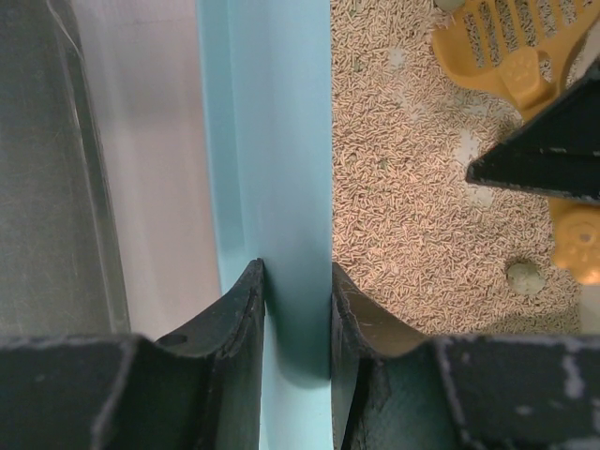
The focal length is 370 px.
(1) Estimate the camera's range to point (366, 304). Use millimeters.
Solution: 99 mm
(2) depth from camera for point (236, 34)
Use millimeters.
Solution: 144 mm
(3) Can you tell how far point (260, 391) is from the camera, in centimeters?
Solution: 10.5 cm
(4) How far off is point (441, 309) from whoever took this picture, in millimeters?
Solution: 305 mm
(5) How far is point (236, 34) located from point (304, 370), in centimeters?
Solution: 12.9 cm
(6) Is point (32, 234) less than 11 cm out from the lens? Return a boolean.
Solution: false
